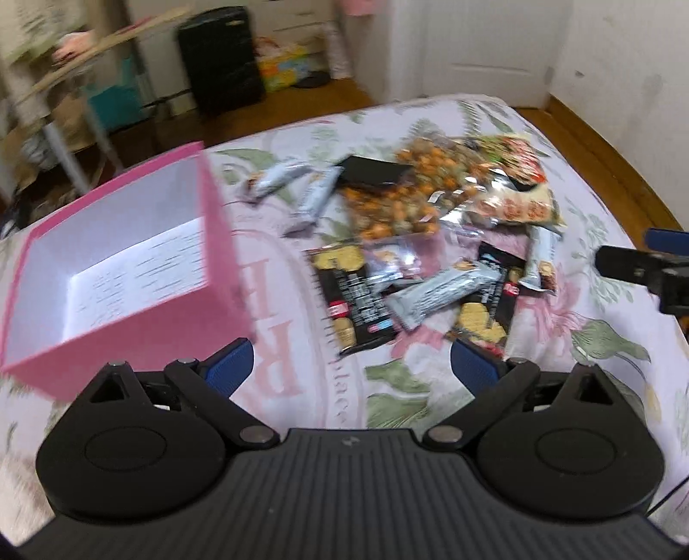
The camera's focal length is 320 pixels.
[request] How far away from the viewer does the white door at x=487, y=48 sit (cm)? No need to be exact.
[reply] 112
[request] What's the camera's distance to pixel x=341, y=331 (cm)? No need to be exact.
[reply] 28
[request] is pixel x=231, y=158 nearer to camera compared to pixel x=188, y=139
[reply] Yes
[request] Which sits further from the lens, pixel x=609, y=216 or pixel x=577, y=139?
[reply] pixel x=577, y=139
[request] Is pixel x=568, y=48 or is pixel x=387, y=344 the farther one from the camera?
[reply] pixel x=568, y=48
[request] Give me the direct distance from the white door at x=487, y=48 to pixel x=577, y=139. Measure in cm. No need to be exact.
[reply] 70
